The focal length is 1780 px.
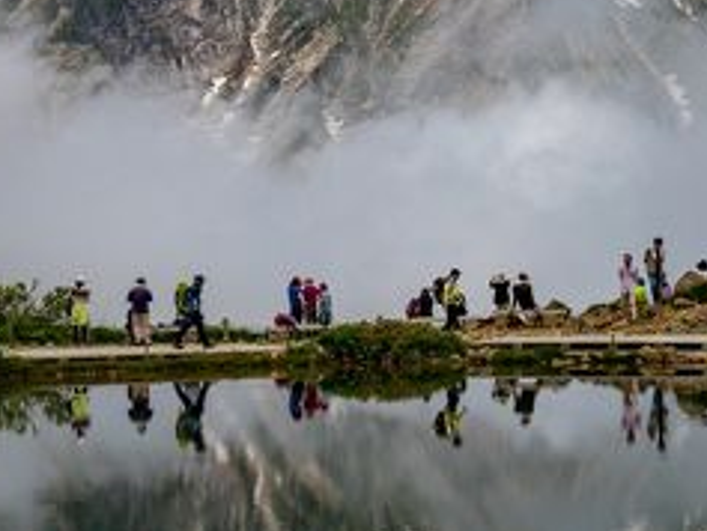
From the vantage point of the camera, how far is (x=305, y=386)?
56830 mm

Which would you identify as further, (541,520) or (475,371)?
(475,371)

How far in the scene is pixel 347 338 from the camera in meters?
63.5

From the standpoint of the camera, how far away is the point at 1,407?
52.5m

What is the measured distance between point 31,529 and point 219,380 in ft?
99.5

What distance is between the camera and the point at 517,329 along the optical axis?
71.7m

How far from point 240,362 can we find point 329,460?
2659 centimetres

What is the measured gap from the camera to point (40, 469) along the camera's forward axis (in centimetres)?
3690

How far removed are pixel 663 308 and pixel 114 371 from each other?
24.2 metres

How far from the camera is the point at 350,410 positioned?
48330mm

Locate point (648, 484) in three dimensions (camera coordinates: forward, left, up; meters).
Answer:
(32.09, -5.35, -3.98)

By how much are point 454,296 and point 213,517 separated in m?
41.2

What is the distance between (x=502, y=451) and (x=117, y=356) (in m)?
28.2

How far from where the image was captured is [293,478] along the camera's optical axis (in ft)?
111

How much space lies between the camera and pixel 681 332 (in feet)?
225

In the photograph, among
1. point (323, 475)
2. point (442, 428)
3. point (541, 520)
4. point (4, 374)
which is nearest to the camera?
point (541, 520)

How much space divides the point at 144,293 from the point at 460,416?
962 inches

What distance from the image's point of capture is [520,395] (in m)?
52.2

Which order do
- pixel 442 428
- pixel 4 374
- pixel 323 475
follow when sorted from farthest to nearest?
pixel 4 374 → pixel 442 428 → pixel 323 475

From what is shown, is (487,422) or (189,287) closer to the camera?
(487,422)

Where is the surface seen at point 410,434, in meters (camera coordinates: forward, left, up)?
(41.75, -1.34, -3.93)

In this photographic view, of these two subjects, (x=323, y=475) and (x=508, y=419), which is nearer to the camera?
(x=323, y=475)

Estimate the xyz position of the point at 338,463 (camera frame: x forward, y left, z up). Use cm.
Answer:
(3601, 28, -397)
